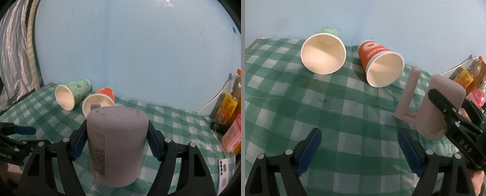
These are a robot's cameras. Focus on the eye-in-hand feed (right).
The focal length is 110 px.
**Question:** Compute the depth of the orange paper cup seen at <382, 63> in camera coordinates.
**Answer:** 9.9 inches

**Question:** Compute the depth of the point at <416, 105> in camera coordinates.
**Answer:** 10.4 inches

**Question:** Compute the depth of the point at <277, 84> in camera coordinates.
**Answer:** 6.2 inches

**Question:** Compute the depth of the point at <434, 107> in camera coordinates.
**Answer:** 5.5 inches

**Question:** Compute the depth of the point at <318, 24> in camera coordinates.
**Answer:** 9.7 inches

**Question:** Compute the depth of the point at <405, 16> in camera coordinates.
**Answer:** 9.8 inches

